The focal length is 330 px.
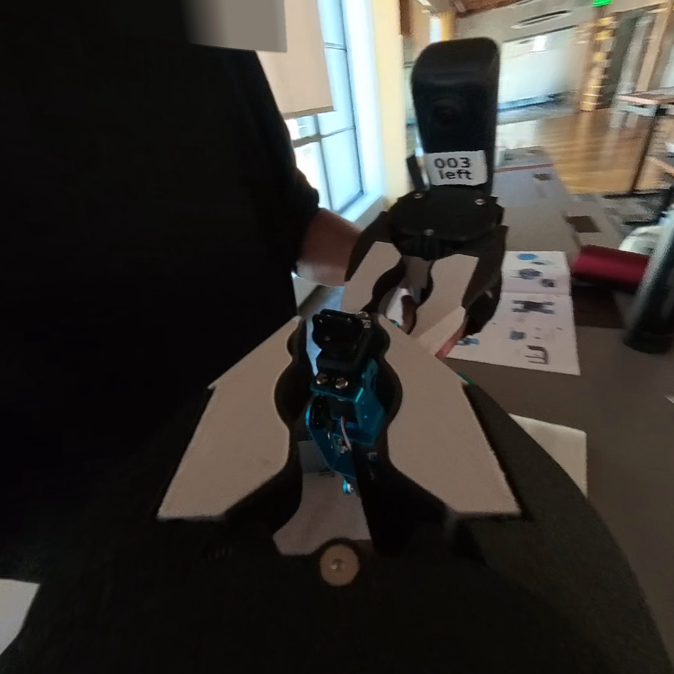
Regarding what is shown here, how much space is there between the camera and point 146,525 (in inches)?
2.35

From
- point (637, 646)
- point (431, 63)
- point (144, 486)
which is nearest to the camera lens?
point (637, 646)

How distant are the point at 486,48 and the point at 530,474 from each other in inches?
7.82

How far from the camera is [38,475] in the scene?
0.223 m

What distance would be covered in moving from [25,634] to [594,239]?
196.6 centimetres

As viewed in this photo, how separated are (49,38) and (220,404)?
0.252 metres

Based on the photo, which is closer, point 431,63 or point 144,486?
point 144,486

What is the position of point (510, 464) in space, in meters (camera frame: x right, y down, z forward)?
(0.037, 0.028, 0.069)

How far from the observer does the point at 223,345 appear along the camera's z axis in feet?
1.116

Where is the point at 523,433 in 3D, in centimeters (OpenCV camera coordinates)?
(4.4, 2.3, 7.7)

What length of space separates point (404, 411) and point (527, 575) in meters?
0.041

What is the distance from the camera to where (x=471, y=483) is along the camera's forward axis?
2.59 inches

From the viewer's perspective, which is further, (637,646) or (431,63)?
(431,63)

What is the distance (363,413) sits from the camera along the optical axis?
15.7 centimetres

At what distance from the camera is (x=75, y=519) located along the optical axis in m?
0.251

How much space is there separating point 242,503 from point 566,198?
2942mm

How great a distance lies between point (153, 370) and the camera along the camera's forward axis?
0.276 metres

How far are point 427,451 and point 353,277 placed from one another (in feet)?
0.512

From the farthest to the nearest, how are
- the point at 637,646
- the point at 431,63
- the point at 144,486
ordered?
the point at 431,63 > the point at 144,486 > the point at 637,646

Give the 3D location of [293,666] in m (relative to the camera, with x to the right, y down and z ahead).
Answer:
(-0.005, 0.041, 0.040)

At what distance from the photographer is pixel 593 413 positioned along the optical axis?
36.2cm

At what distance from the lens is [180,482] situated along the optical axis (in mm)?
67
